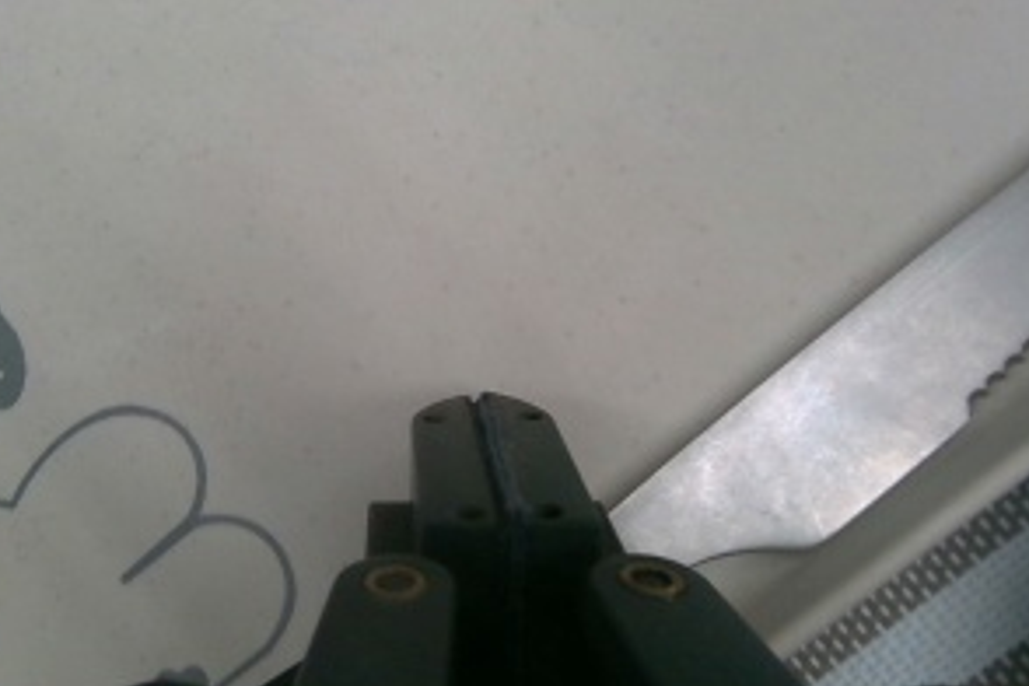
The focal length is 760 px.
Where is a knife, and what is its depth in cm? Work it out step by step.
Pixel: (862, 407)
Edge pixels: (873, 296), (968, 412)
Span in pixels = √((968 - 873)² + (412 - 296)²) = 150 px
Real span ≈ 1.9 cm
Distance from the camera = focal length × real span / span in pixels = 760 × 1.9 / 150 = 9.6 cm
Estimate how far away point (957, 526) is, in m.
0.103
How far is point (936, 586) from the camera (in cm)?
10.3
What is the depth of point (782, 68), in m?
0.106
